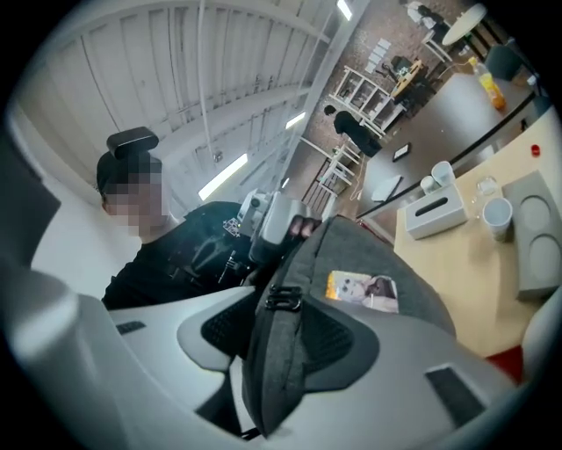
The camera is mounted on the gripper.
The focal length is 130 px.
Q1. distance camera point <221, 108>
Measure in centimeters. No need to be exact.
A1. Maybe 161 cm.

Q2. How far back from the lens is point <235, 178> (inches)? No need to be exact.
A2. Around 139 in.

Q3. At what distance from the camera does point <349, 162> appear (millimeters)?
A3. Close to 4216 mm.

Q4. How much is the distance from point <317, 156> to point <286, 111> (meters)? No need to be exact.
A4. About 1.97 m, straight-line.

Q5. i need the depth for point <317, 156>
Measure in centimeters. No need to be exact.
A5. 459 cm.

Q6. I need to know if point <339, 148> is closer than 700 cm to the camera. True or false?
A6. true

